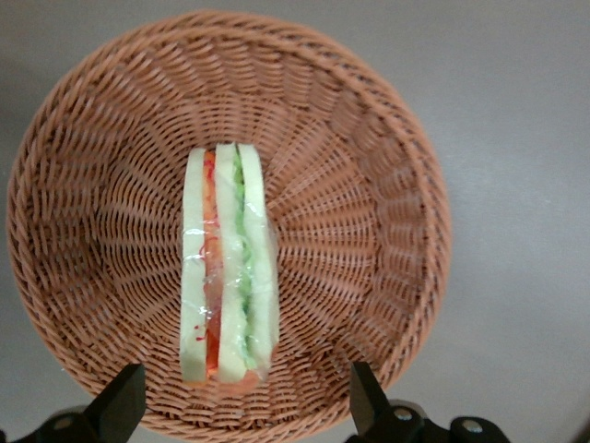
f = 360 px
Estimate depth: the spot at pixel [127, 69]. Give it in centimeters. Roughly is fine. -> About 22cm
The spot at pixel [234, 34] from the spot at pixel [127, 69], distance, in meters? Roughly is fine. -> About 0.07m
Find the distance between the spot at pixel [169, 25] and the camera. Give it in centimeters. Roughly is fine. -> About 21cm
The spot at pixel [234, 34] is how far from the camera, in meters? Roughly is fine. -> About 0.21m
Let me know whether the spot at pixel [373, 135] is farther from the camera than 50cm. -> No
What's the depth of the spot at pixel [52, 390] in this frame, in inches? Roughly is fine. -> About 12in
